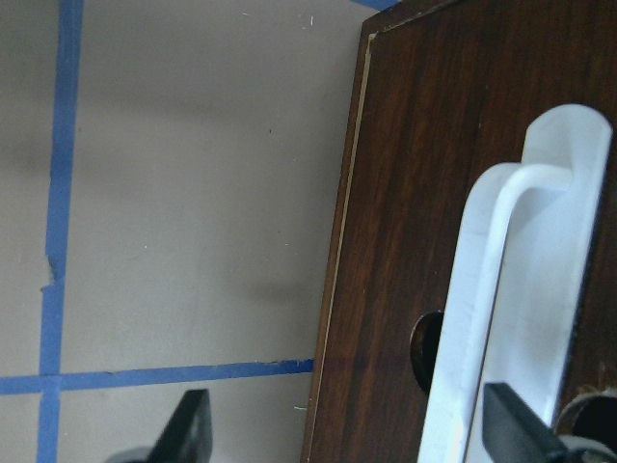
camera-nearest of pixel (x=314, y=296) and pixel (x=419, y=294) ... Pixel (x=419, y=294)
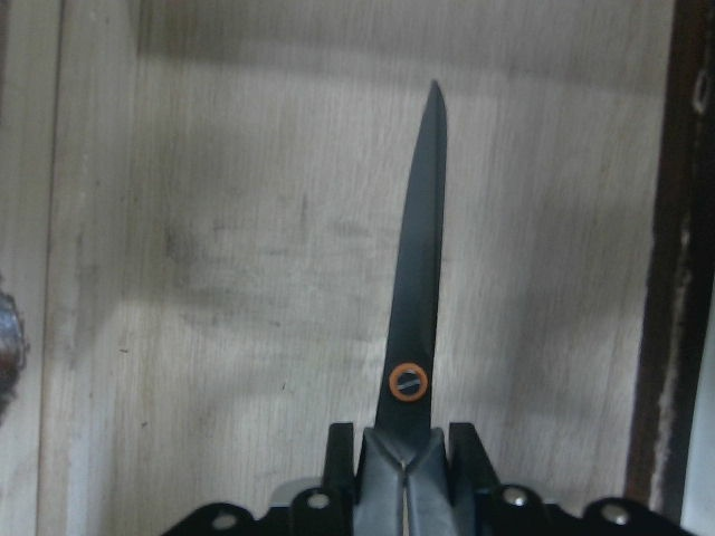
camera-nearest of pixel (x=228, y=67) and pixel (x=657, y=456) ... Pixel (x=657, y=456)
